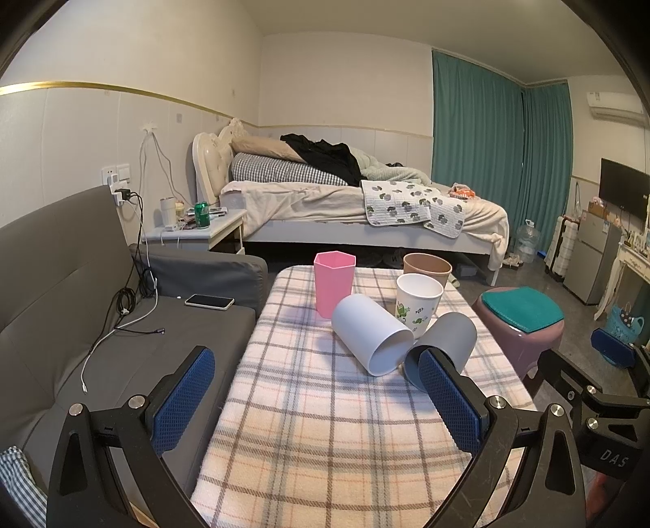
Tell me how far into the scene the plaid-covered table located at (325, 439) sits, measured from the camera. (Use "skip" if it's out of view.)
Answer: That's 212 mm.
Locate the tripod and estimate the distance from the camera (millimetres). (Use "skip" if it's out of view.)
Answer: skip
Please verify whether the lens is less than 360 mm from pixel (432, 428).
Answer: yes
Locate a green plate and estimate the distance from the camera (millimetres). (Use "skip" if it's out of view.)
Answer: skip
